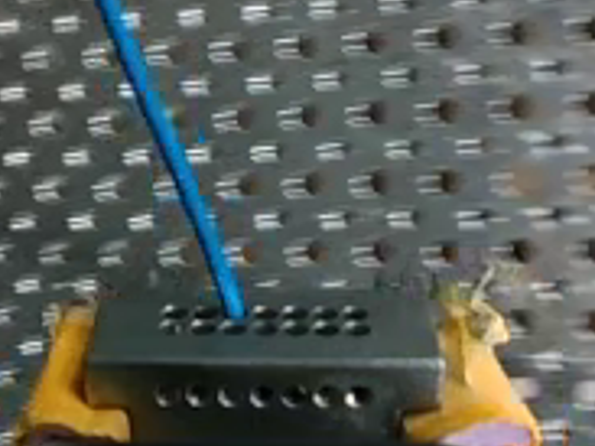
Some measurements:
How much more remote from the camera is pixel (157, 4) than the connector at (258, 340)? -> 17.4 cm.
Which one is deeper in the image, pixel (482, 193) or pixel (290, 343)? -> Pixel (482, 193) is further away.
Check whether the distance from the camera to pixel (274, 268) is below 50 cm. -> Yes
